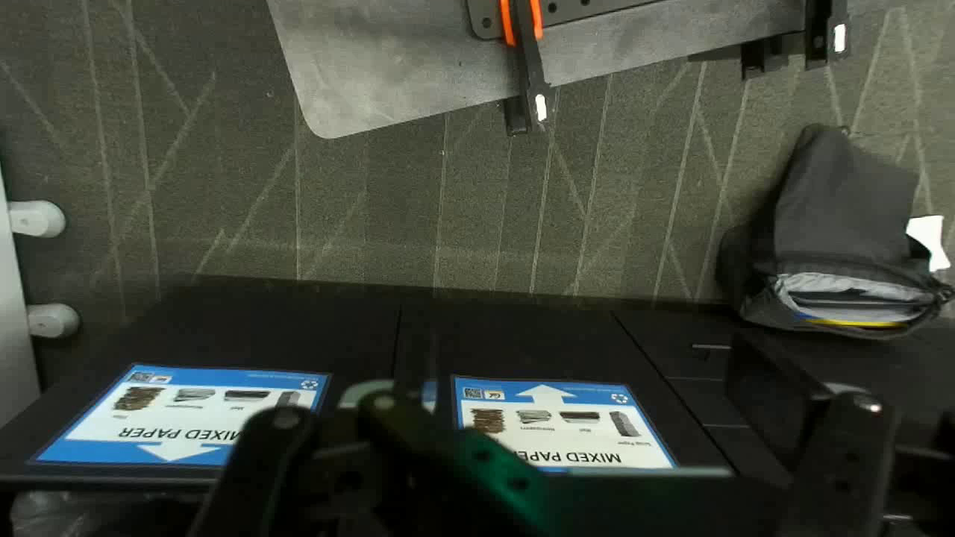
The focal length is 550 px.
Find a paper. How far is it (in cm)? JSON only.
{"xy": [571, 424], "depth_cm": 76.8}
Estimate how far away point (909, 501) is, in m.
0.113
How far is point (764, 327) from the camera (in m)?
1.181
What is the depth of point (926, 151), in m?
1.248
